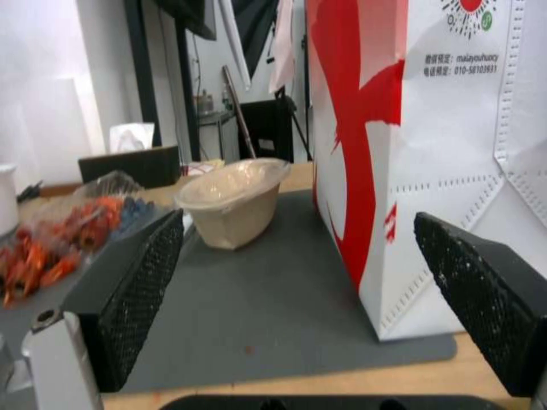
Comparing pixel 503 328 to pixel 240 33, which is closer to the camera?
pixel 503 328

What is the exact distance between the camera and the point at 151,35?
41.35 inches

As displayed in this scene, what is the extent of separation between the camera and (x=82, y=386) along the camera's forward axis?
5.9 cm

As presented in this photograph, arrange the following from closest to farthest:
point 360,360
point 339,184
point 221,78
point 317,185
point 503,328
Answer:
point 503,328 → point 360,360 → point 339,184 → point 317,185 → point 221,78

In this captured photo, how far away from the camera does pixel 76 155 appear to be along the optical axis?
789 mm

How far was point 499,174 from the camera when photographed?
0.20 m

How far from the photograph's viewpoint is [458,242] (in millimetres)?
95

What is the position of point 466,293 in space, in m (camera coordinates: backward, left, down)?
(-0.092, -0.064, 0.022)

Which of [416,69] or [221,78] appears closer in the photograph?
[416,69]

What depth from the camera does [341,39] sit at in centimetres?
24.9

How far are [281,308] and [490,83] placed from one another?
0.748ft

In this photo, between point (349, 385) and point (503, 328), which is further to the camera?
point (349, 385)

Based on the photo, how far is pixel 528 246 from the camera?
0.22 m

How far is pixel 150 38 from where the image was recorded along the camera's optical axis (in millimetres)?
1038

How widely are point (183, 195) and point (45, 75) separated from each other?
0.67 m

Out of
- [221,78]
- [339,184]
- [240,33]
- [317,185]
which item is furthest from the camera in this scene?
[221,78]

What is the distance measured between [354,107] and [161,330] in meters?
0.25

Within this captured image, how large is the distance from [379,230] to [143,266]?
0.18 m

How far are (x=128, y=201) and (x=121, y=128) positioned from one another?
34.2 cm

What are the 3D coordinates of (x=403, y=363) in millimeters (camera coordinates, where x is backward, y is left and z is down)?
(-218, -102, 94)

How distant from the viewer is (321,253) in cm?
37.6

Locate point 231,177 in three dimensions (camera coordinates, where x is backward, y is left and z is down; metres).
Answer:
(-0.508, 0.080, -0.037)

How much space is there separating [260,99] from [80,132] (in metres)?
2.10
